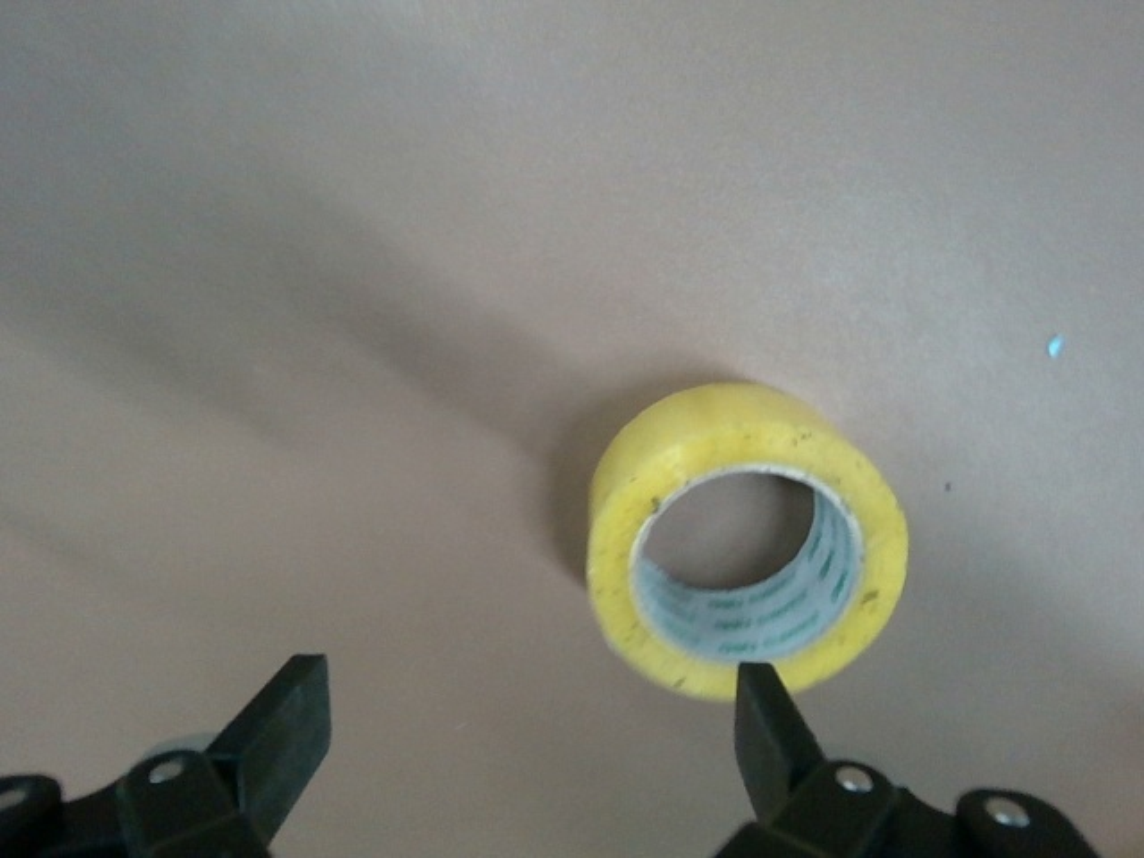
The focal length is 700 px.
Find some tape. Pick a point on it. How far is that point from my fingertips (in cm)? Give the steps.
Where the fingertips would meet: at (534, 698), depth ~ 16.4 cm
Tape: at (805, 621), depth ~ 25.5 cm
Forward = object depth - fingertip depth = 25.5 - 16.4 = 9.1 cm
Right of the fingertips ~ 9.4 cm
Down from the fingertips ~ 0.6 cm
Straight-line distance = sqrt(forward**2 + right**2 + down**2) = sqrt(9.1**2 + 9.4**2 + 0.6**2) = 13.1 cm
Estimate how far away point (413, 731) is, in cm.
32.1
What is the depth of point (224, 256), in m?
0.252
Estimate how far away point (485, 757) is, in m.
0.324
